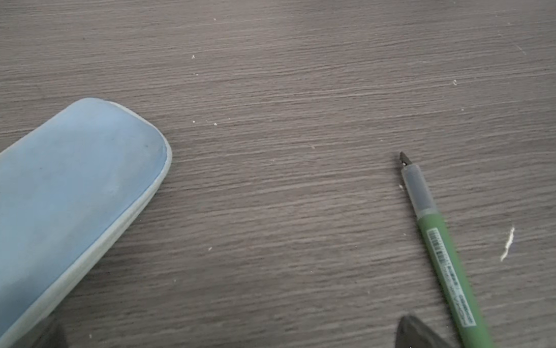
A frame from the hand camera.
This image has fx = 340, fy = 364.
Between the spot at <462, 292> and the spot at <107, 35>, the more distant from the lens is the spot at <107, 35>.
The camera is separated from the spot at <337, 268> by 18cm.
The distance between the camera and the spot at <434, 214> comes out to 20cm.
From the lens, the green pen at <448, 270> is about 18cm away.
As the crow flies, the spot at <95, 343> to the green pen at <448, 270> is 17cm.
The spot at <126, 334> has a depth from the camera of 15cm.
